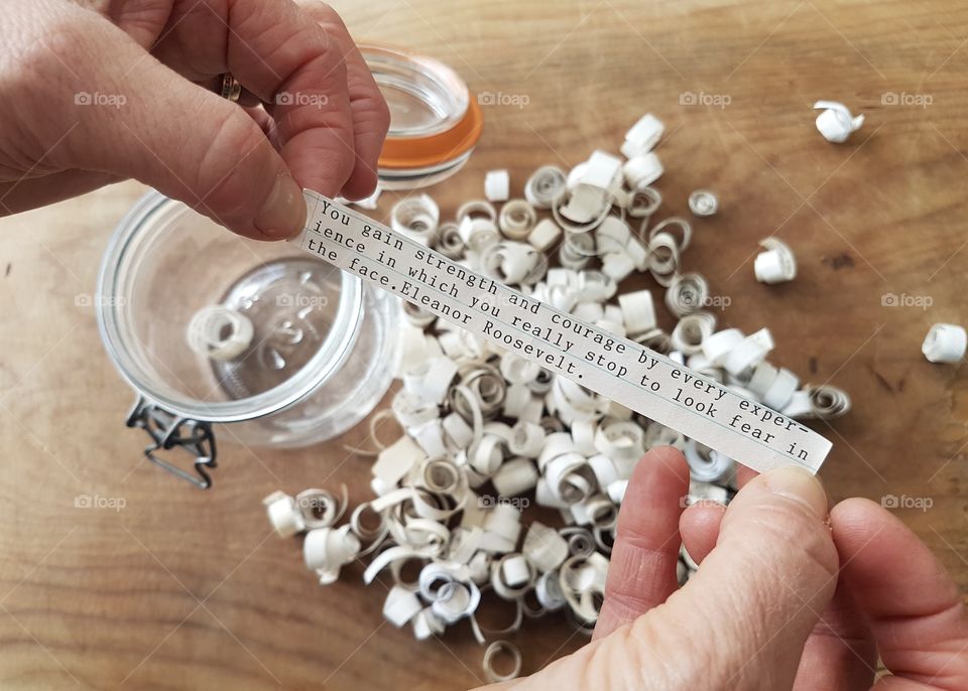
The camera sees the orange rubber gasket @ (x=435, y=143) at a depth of 14.5 inches.
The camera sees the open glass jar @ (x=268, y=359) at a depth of 14.4 inches.
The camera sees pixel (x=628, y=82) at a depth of 15.5 inches.
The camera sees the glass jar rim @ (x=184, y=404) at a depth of 12.7 inches.
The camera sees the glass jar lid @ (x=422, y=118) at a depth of 15.6 inches.
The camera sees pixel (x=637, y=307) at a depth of 14.6 inches.
